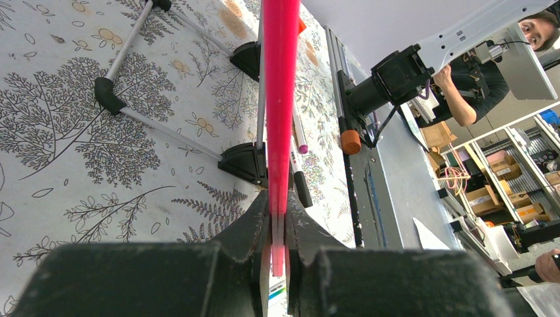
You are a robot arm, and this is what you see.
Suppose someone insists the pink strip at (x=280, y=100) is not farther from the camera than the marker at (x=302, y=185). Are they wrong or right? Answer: right
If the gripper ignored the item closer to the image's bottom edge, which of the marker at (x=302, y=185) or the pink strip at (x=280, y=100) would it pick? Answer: the pink strip
